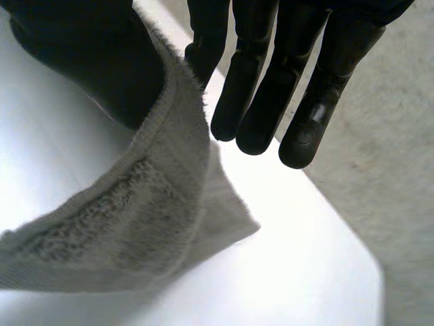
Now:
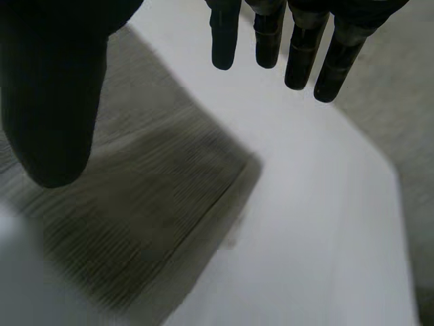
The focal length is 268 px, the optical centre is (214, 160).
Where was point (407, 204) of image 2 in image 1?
[395, 305]
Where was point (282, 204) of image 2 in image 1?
[263, 309]
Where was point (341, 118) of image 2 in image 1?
[334, 215]
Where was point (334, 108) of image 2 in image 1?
[329, 204]
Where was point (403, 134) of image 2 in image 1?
[390, 239]
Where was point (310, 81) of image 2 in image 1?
[310, 178]
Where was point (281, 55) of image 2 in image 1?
hidden
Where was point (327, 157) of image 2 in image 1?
[312, 260]
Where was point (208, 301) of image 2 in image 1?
out of view
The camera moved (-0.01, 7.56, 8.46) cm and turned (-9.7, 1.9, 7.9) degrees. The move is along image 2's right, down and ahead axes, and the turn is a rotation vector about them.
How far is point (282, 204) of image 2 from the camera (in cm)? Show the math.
Match in image 1: (263, 309)
Lens distortion: small
With the camera's turn undone = (263, 309) rotated by (9.7, -1.9, -7.9) degrees = (266, 247)
Disparity in y = 247 - 204 = 43 px
Pixels from centre = 247 - 160 = 87 px
Depth = (focal length * move down - pixels from centre * move ahead) / disparity = (268 * 7.56 - 87 * 8.46) / 43 = (2026.08 - 736.02) / 43 = 1290.06 / 43 = 30.0 cm
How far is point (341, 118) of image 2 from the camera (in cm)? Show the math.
Match in image 1: (334, 215)
Lens distortion: small
With the camera's turn undone = (334, 215) rotated by (9.7, -1.9, -7.9) degrees = (325, 153)
Disparity in y = 153 - 118 = 35 px
Pixels from centre = 153 - 160 = -7 px
Depth = (focal length * move down - pixels from centre * move ahead) / disparity = (268 * 7.56 - (-7) * 8.46) / 35 = (2026.08 - (-59.22)) / 35 = 2085.3 / 35 = 59.6 cm
